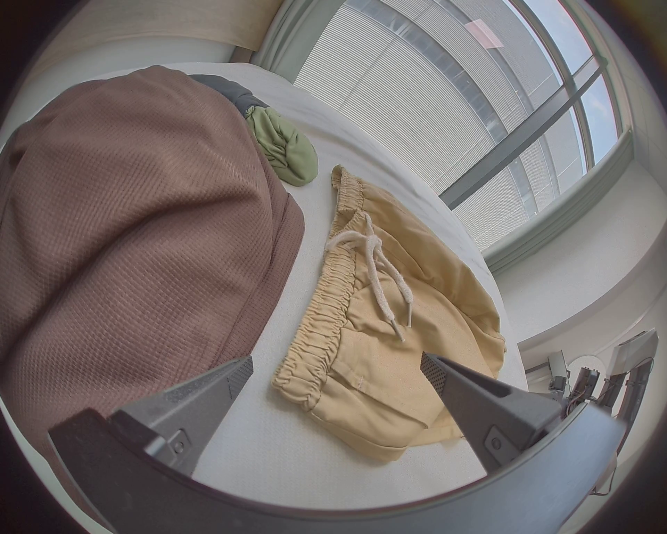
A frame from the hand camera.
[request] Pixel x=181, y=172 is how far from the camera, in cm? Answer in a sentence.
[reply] In this image, the depth of pixel x=181, y=172 is roughly 7.3 centimetres.
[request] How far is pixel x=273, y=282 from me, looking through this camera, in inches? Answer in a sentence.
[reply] From where the picture was taken, pixel x=273, y=282 is about 4.9 inches away.
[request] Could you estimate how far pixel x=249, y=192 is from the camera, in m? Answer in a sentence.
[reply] Measured from the camera, pixel x=249, y=192 is 0.110 metres away.
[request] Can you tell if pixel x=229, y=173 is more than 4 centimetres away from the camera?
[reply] Yes.
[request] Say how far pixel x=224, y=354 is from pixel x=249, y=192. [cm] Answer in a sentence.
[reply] The 3D distance between pixel x=224, y=354 and pixel x=249, y=192 comes to 10.2 centimetres.
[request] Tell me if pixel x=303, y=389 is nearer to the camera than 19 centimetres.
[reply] Yes.
